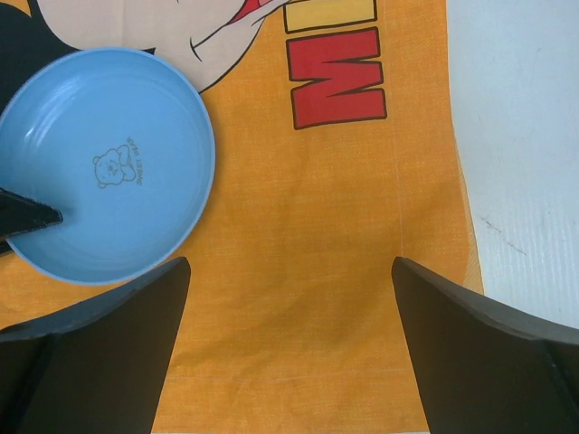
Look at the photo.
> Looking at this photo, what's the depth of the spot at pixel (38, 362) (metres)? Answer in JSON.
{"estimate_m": 0.063}
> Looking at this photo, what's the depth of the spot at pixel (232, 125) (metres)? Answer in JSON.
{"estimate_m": 0.295}
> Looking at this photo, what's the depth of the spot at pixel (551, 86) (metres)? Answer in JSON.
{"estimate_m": 0.259}
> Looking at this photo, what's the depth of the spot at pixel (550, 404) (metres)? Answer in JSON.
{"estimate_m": 0.060}
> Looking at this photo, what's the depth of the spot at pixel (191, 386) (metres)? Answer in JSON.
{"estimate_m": 0.287}
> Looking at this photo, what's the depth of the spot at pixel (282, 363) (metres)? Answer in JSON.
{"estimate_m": 0.275}
